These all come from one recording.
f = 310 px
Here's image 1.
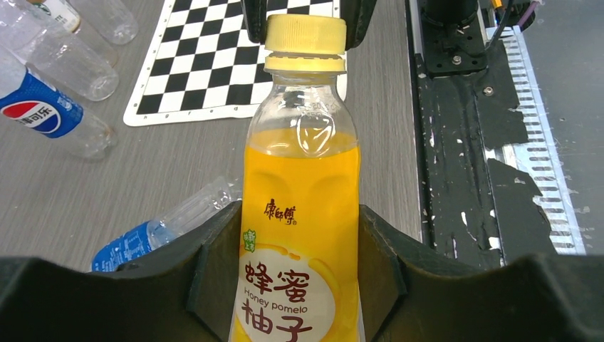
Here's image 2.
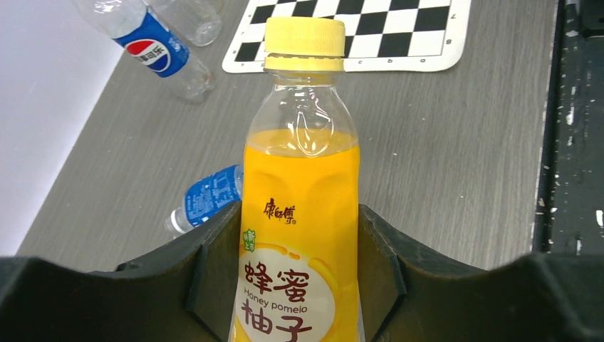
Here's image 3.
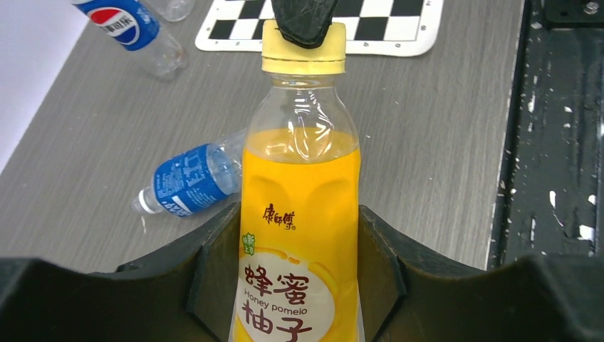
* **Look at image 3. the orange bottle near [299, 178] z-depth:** 11 cm.
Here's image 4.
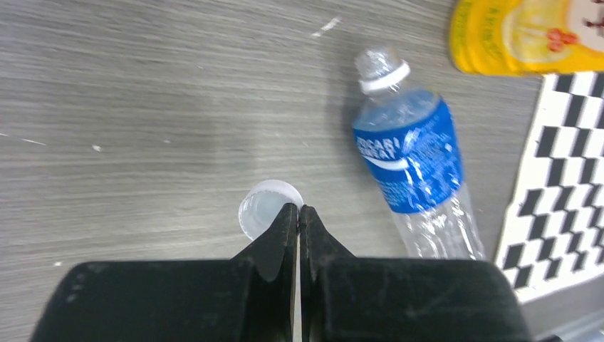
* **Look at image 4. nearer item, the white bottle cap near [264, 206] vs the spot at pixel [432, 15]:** The white bottle cap near [264, 206].
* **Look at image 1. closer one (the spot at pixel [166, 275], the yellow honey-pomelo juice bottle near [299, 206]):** The spot at pixel [166, 275].
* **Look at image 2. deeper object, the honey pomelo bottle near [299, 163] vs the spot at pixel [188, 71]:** The spot at pixel [188, 71].
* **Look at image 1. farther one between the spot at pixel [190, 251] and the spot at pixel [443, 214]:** The spot at pixel [443, 214].
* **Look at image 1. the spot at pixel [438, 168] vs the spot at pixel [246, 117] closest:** The spot at pixel [438, 168].
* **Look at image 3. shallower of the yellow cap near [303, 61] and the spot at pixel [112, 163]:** The yellow cap near [303, 61].
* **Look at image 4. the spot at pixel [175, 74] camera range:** 18 cm.
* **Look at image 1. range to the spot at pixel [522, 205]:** 30 cm.
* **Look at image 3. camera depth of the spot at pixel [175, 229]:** 37 cm.
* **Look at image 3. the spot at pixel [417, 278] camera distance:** 6 cm.
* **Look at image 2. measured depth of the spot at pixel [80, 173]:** 53 cm.
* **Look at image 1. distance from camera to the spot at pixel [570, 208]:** 29 cm.
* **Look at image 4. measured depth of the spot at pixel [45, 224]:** 17 cm.
